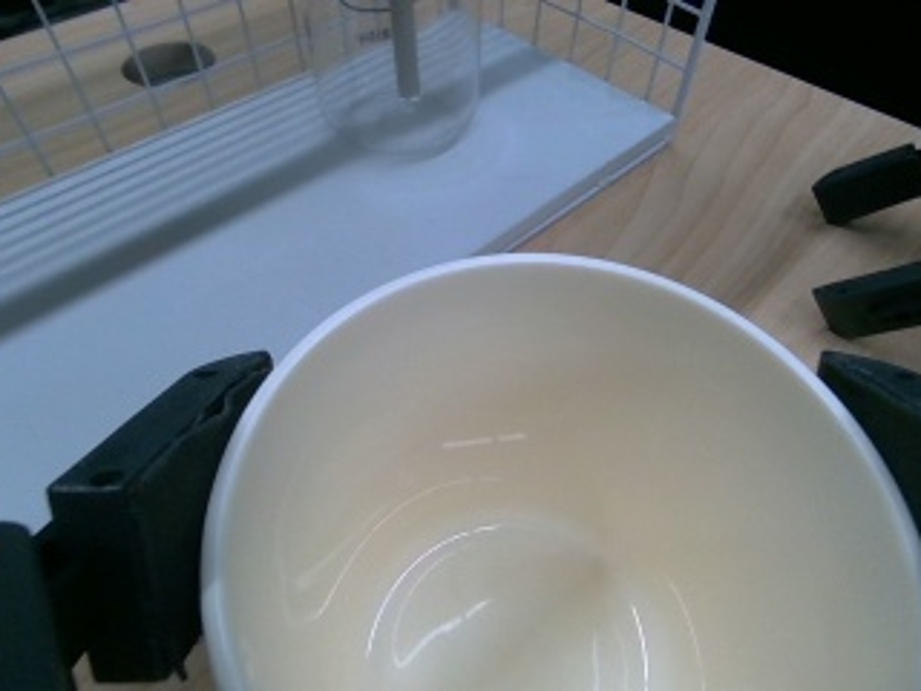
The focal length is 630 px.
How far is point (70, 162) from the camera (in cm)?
28.4
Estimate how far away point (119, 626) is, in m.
0.067
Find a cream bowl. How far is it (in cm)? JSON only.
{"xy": [556, 496], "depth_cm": 12.3}
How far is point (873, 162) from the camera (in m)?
0.263
